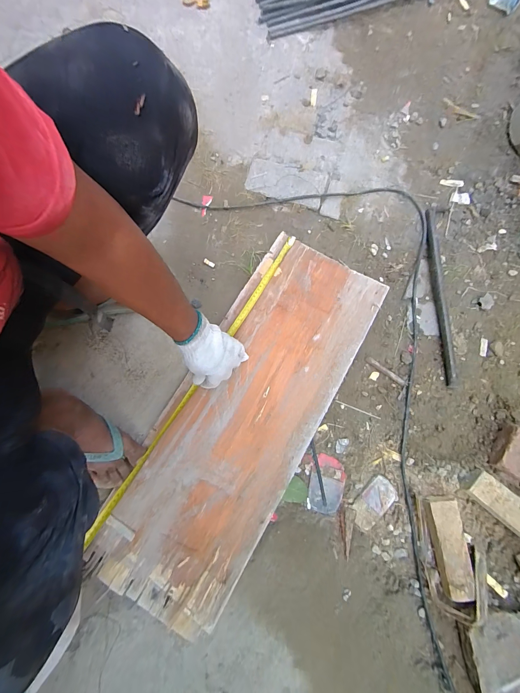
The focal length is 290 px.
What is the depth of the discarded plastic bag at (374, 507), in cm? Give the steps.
Endpoints: (391, 484), (355, 524)
Physical span ≈ 11.8 cm
Span in the image = √((391 − 355)² + (524 − 484)²) = 54 px
Distance from the camera = focal length × physical span / span in the image = 290 × 11.8 / 54 = 63.4 cm
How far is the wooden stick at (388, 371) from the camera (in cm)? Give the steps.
Endpoints: (366, 359), (406, 385)
Physical span ≈ 11.4 cm
Span in the image = √((406 − 366)² + (385 − 359)²) = 48 px
Distance from the camera = focal length × physical span / span in the image = 290 × 11.4 / 48 = 68.9 cm
